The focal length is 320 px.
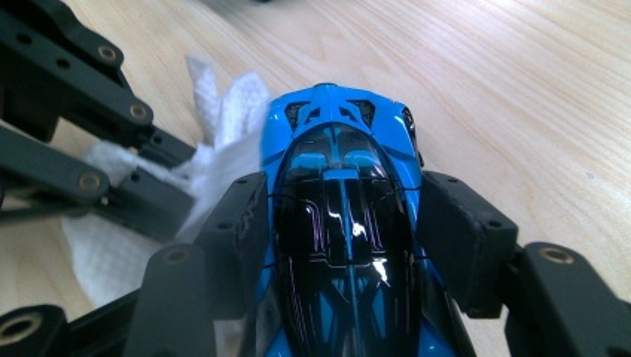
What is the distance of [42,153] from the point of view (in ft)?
0.273

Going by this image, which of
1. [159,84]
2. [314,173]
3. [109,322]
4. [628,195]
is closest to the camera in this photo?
[109,322]

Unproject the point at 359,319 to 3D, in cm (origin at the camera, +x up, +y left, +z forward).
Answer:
(-3.8, -1.2, 8.6)

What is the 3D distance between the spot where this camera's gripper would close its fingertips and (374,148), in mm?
25

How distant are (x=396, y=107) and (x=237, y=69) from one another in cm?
9.7

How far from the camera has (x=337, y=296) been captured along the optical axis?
0.088 m

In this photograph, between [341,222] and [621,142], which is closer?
[341,222]

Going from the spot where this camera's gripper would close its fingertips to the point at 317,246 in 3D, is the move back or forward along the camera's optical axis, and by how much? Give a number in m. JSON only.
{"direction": "back", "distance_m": 0.018}

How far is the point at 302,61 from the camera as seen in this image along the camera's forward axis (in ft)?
0.601

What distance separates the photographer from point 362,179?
0.343ft

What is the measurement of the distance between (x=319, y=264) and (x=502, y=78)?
0.498 feet

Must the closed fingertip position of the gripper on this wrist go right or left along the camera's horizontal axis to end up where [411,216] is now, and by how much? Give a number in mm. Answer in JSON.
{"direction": "right", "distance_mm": 20}

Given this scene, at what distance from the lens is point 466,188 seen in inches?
3.21

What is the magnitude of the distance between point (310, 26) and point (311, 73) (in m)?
0.042

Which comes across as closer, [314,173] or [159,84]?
[314,173]

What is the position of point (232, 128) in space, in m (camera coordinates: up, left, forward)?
(0.017, 0.029, 0.115)

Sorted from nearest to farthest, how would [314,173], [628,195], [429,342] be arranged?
[429,342] < [314,173] < [628,195]

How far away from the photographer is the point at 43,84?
3.78 inches

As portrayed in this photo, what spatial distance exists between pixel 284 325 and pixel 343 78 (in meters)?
0.132

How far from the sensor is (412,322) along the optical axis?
8.8 centimetres

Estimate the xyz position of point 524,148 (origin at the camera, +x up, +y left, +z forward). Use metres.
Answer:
(0.014, -0.098, 0.151)

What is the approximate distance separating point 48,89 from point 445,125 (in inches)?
6.20

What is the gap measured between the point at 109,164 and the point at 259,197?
58 mm

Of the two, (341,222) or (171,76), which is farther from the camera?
(171,76)

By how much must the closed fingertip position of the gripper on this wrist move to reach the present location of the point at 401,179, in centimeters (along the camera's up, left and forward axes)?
(0.6, -2.2, 0.3)

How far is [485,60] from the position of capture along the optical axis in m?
0.182

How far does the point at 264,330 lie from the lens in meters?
0.084
